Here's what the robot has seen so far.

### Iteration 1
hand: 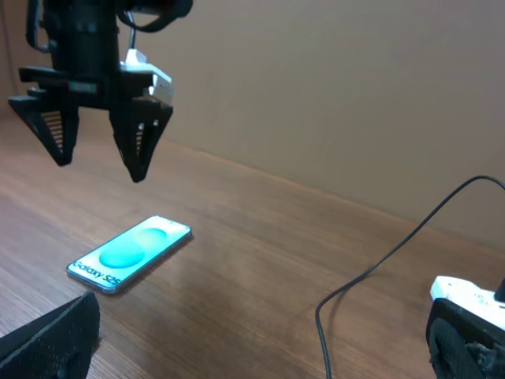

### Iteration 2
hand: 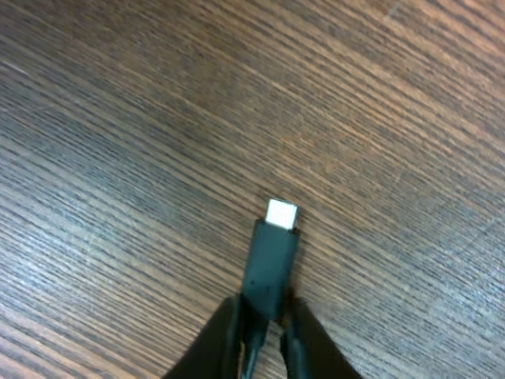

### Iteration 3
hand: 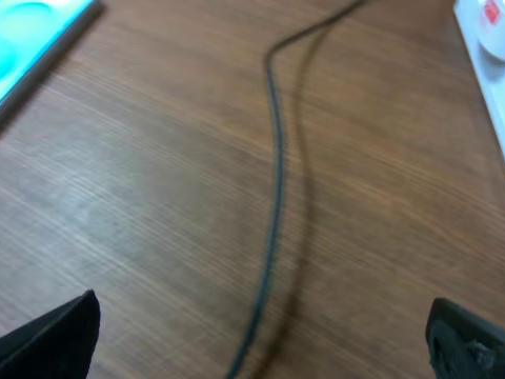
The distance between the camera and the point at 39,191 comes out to 6.9 in.
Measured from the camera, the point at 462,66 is 9.2 in away.
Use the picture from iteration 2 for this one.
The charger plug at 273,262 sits 3.5 in from the camera.
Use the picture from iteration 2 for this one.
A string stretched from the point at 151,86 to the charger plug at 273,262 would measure 2.2 in.
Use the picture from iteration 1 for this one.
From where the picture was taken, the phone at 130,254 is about 15.6 in away.
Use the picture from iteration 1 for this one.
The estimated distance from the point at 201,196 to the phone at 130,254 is 7.6 in.
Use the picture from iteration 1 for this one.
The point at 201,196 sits 22.5 in from the camera.
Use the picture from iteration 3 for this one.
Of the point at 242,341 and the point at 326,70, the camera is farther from the point at 326,70.
